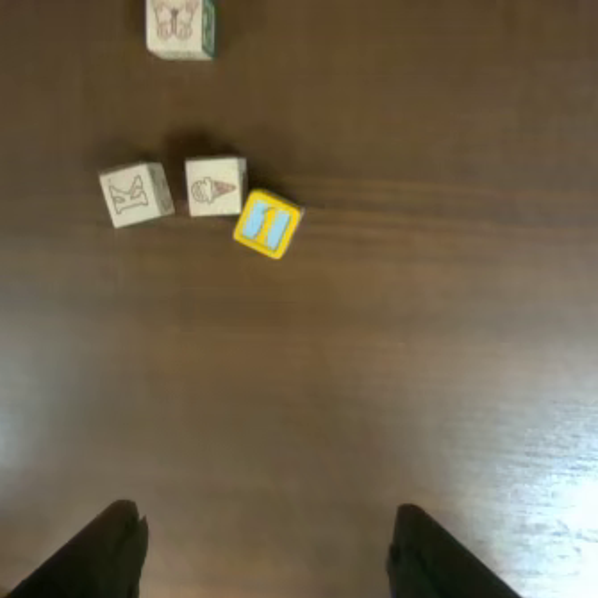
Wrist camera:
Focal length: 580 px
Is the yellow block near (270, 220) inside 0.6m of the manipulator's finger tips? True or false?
true
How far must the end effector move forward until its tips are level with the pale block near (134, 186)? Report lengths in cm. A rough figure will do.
About 26cm, forward only.
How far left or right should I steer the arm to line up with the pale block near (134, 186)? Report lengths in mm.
My estimate is 75mm left.
